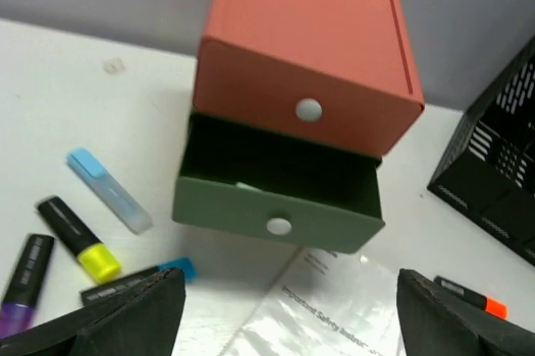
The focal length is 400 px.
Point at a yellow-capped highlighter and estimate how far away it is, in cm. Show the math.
Position in the image: (71, 231)
Endpoints: (67, 247), (89, 229)
Size in the image = √((89 − 67)² + (247 − 229)²) = 28 px
Physical size ≈ 2.6 cm
Distance from the camera = focal length × physical size / size in the image = 400 × 2.6 / 28 = 37.1 cm
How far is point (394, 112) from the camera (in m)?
0.339
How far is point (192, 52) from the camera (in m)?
0.591
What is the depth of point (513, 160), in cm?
74.7
